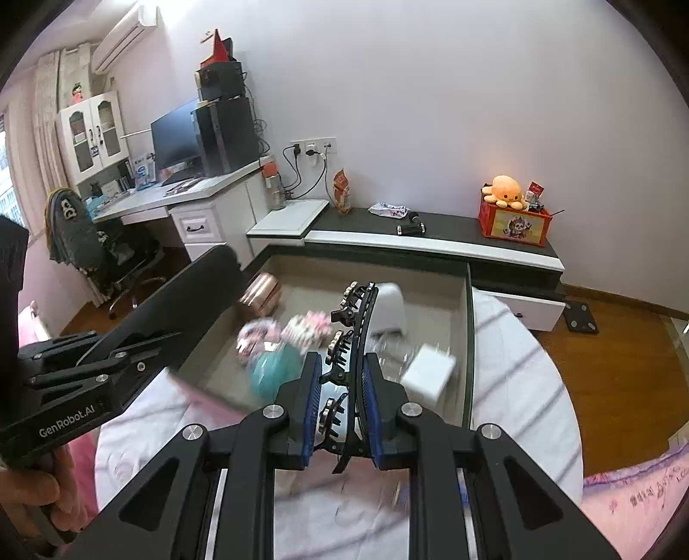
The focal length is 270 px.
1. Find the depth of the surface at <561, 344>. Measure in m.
approx. 0.977 meters
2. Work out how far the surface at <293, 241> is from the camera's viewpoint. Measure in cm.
approx. 117.2 centimeters
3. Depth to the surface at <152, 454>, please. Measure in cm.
approx. 19.2 centimeters
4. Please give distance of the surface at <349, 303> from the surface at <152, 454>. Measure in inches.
approx. 10.6 inches
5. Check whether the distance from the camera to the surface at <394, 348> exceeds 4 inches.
yes
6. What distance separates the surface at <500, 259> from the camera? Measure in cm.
approx. 92.4 centimeters
